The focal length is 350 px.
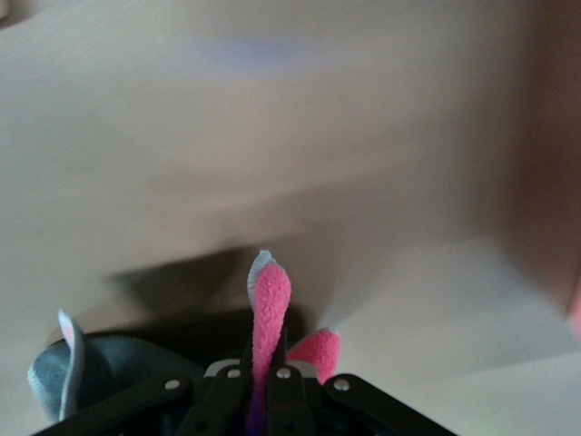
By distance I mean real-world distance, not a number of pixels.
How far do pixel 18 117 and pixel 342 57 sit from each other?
0.14 meters

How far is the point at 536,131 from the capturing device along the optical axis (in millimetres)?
175

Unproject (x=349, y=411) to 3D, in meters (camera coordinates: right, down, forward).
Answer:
(0.016, 0.056, 0.101)

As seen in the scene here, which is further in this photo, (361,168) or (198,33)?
(361,168)

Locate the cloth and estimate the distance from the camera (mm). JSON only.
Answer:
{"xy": [269, 314], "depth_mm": 137}

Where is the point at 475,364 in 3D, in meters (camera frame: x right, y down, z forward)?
(0.149, 0.119, 0.285)

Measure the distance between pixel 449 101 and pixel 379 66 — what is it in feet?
0.13

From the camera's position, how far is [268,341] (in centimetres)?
13.4

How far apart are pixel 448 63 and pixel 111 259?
0.658ft

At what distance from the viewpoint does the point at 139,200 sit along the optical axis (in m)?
0.18

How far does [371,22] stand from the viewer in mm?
143

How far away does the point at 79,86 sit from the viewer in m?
0.15

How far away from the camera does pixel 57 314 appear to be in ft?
0.72

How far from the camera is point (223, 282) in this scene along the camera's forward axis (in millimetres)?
216

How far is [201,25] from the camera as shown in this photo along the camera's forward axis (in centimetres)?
13.9

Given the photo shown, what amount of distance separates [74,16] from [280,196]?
11.4 centimetres

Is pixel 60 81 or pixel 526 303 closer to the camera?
pixel 60 81
